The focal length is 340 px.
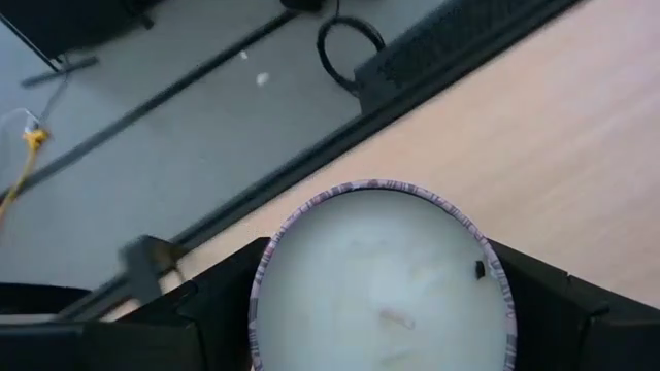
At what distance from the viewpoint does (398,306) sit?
0.240ft

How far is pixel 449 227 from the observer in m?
0.076

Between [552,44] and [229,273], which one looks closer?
[229,273]

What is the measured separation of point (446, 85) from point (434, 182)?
5.4 centimetres

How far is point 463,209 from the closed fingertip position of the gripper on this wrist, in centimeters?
5.3

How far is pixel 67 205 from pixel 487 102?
116.2 cm

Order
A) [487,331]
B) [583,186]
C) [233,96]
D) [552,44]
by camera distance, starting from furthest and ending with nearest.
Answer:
[233,96] > [552,44] > [583,186] > [487,331]

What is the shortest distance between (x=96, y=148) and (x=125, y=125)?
11.1cm

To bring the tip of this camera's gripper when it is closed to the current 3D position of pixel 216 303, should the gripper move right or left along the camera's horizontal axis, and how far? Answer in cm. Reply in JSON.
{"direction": "left", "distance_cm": 3.4}

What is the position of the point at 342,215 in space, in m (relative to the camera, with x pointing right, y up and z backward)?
(0.002, -0.006, -0.076)

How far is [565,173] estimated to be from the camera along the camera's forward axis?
0.134 m

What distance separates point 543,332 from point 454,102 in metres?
0.111

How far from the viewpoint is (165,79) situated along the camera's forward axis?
1009 millimetres

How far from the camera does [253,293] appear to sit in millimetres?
72

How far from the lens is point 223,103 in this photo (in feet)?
3.134

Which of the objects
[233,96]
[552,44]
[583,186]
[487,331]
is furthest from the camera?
[233,96]

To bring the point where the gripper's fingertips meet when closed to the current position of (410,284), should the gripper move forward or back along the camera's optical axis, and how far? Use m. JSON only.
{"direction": "back", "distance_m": 0.036}

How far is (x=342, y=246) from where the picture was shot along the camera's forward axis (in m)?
0.075

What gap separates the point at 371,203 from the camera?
77 mm

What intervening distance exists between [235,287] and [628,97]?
17.2 centimetres

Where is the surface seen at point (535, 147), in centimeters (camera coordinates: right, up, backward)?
(8.6, 1.7, -14.0)

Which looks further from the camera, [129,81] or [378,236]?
[129,81]

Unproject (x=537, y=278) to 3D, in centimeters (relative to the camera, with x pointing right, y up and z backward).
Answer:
(4.4, -1.9, -7.1)

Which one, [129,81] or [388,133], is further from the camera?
[129,81]

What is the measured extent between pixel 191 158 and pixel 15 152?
1.922ft

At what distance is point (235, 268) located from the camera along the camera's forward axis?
0.265 ft

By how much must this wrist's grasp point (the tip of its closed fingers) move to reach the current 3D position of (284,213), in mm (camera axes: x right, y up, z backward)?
(-32, 8, -42)
